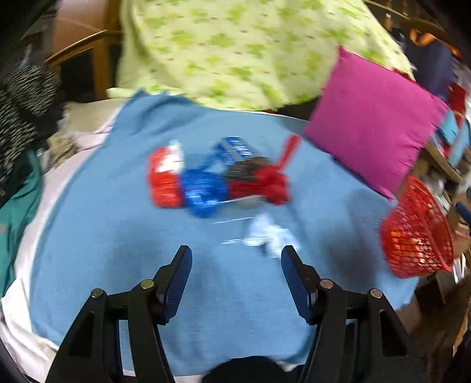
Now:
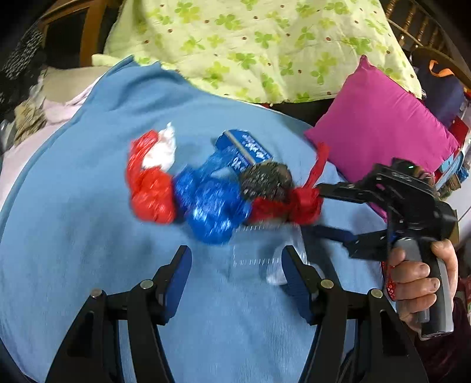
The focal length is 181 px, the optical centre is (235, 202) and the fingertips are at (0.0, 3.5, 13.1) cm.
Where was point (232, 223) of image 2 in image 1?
[218, 201]
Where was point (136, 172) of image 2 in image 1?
[153, 176]
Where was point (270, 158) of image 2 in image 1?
[257, 155]
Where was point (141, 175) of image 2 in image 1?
[156, 177]
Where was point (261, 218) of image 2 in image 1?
[242, 196]
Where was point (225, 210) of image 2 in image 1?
[212, 192]
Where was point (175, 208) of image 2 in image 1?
[182, 197]
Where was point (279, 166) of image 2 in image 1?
[257, 159]
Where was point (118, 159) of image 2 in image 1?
[140, 170]
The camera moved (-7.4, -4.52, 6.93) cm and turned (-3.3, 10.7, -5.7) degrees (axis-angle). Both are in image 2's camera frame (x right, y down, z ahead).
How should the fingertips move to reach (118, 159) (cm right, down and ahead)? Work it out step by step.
In image 1: (140, 170)
Lens distortion: too large to triangulate
Estimated depth ≈ 24.0 cm
Right of the camera ≈ -18.6 cm
Down from the camera ≈ -6.8 cm
Offset = (right, down, depth) - fingertips = (-18.6, -6.8, 24.0) - (0.0, 3.5, 13.1) = (-18.6, -10.3, 10.9) cm
Is that point where the fingertips would close? no
